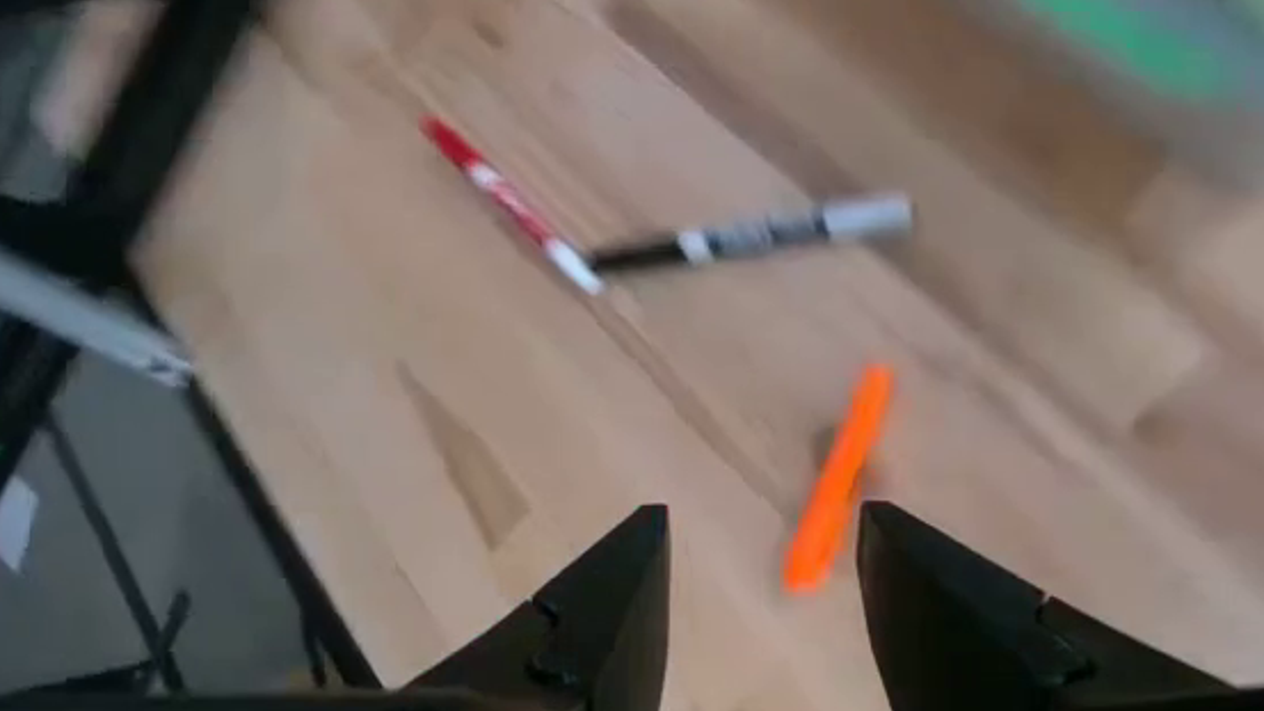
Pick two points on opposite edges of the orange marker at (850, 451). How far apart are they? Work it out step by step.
Actual size ≈ 8.8 cm
Edge pixels: (798, 591), (883, 366)
Size in the image = sqrt((883 - 798)^2 + (591 - 366)^2) = 241 px
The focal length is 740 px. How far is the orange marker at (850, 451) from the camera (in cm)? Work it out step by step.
Depth = focal length * actual size / size in the image = 740 * 8.8 / 241 = 27.0 cm
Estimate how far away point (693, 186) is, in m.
0.310
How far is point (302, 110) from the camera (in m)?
0.425
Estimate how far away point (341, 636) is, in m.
0.391
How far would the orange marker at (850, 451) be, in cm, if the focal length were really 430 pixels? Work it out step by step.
Depth = focal length * actual size / size in the image = 430 * 8.8 / 241 = 15.7 cm
